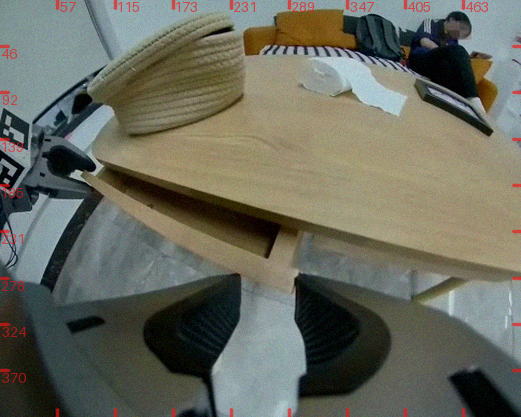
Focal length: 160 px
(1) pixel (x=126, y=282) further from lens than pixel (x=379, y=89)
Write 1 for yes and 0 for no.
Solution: 1
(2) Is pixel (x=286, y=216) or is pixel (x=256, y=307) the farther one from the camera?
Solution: Pixel (x=256, y=307).
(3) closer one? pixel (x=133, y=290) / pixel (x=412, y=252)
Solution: Pixel (x=412, y=252).
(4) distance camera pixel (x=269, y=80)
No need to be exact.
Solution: 8 inches.
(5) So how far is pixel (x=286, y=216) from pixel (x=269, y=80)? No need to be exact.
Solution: 10 inches.
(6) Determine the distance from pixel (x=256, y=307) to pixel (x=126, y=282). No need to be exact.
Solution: 21 inches.
